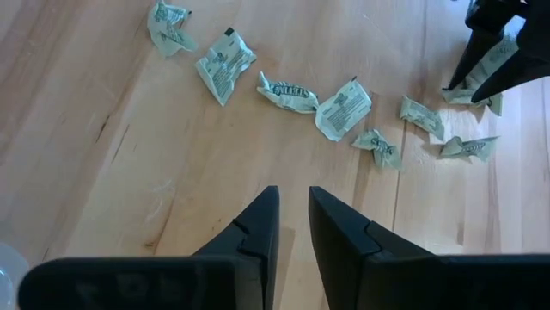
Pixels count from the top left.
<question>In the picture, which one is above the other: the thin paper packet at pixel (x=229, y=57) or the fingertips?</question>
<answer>the thin paper packet at pixel (x=229, y=57)</answer>
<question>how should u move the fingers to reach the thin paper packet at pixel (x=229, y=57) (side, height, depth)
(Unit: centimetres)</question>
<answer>4.3 left, then 4.9 up, then 12.0 forward</answer>
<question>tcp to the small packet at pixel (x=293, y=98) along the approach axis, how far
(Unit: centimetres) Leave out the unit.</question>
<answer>11.7</answer>
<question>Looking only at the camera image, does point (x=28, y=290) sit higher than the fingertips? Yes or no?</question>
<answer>no</answer>
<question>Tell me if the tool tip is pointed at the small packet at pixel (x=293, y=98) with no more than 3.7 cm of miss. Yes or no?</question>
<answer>yes</answer>
